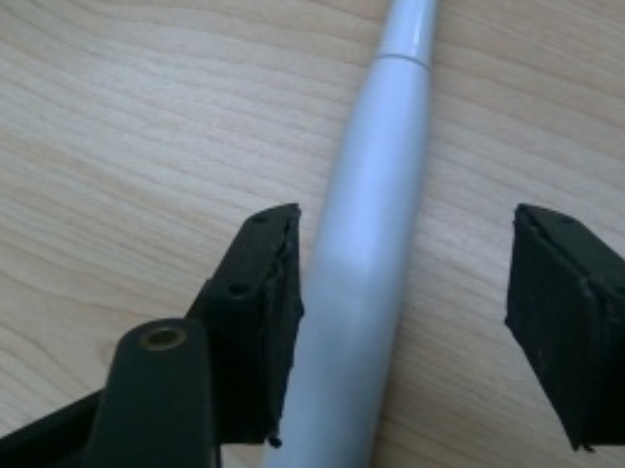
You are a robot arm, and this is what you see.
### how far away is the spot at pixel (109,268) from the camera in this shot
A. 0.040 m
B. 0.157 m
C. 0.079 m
B

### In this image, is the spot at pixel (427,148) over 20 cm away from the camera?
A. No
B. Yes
A

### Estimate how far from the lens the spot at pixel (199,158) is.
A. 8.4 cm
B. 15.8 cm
B

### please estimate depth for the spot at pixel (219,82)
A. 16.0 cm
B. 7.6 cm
A

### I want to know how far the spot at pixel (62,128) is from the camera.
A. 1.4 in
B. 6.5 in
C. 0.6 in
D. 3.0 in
B

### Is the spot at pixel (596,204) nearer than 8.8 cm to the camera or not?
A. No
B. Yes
A

